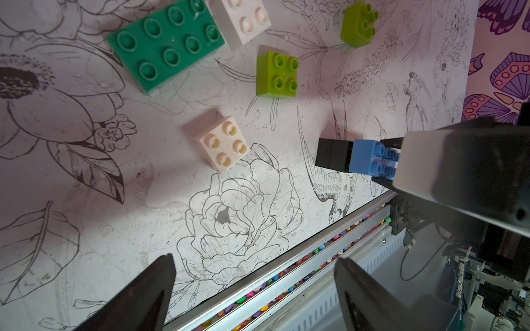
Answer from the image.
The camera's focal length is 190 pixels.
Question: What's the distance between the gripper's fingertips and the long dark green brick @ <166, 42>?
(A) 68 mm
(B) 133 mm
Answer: B

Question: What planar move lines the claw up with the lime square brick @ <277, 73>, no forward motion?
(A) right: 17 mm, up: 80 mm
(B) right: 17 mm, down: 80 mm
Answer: A

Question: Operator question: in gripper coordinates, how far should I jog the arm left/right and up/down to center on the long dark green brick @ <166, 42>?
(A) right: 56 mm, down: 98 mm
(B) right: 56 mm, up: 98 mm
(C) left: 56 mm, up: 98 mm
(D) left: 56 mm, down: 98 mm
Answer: C

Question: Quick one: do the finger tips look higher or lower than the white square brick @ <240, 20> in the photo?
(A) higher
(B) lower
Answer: B

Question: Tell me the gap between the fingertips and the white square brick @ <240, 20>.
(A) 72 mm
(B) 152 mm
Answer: B

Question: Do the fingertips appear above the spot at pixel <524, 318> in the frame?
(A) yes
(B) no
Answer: A

